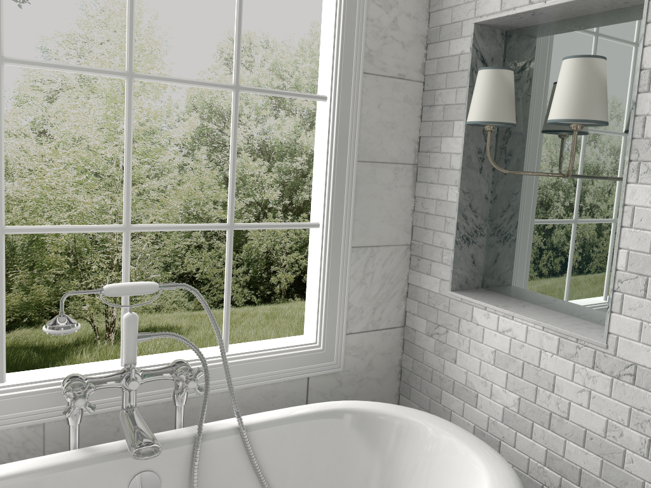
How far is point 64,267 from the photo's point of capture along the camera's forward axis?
6580 millimetres

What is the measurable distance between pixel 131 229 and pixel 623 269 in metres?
1.60

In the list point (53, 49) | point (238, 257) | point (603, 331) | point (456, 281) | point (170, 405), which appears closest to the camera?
point (603, 331)

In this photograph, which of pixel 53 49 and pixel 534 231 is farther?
pixel 53 49

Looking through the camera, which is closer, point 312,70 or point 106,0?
point 106,0

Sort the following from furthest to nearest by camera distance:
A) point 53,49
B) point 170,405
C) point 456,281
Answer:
point 53,49, point 456,281, point 170,405

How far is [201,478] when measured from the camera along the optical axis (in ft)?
6.08

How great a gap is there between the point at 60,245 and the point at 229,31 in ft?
11.0

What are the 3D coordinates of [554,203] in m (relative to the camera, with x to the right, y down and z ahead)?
(0.87, -0.07, 2.13)

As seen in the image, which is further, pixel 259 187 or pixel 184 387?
pixel 259 187

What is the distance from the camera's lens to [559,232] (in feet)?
6.94

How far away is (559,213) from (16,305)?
6.18 m

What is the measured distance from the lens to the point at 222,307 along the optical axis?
767 centimetres

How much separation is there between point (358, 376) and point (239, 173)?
5.35 metres

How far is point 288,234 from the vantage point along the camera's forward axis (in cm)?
804

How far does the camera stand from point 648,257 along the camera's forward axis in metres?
1.65

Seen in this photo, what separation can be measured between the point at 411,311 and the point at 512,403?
631 millimetres

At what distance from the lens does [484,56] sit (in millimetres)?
2275

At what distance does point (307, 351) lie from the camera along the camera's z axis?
2.36 m

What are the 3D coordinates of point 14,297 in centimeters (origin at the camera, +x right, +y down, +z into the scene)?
(-350, 87, 636)

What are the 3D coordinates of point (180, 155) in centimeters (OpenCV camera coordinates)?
(-183, -82, 710)

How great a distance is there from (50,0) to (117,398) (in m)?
5.63

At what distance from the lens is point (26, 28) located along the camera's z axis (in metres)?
6.07
